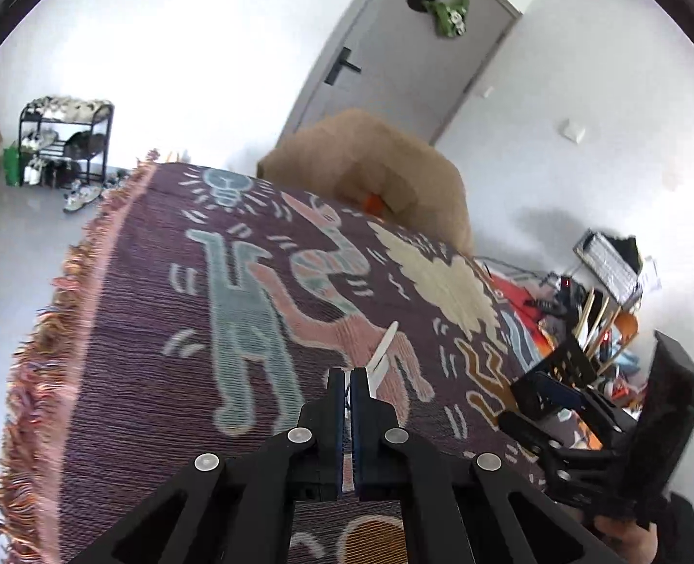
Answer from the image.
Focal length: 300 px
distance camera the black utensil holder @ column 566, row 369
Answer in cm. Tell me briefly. The black utensil holder @ column 566, row 369 lies at roughly 29.3cm from the camera.
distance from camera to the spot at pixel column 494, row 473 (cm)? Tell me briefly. The range from the camera to the spot at pixel column 494, row 473 is 5.8cm.
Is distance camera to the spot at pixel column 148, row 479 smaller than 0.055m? no
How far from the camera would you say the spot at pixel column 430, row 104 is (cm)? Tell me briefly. From the lens, the spot at pixel column 430, row 104 is about 150.3cm away.
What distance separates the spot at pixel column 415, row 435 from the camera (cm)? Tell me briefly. The distance between the lens and the spot at pixel column 415, row 435 is 7.6cm.
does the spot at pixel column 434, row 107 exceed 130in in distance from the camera no
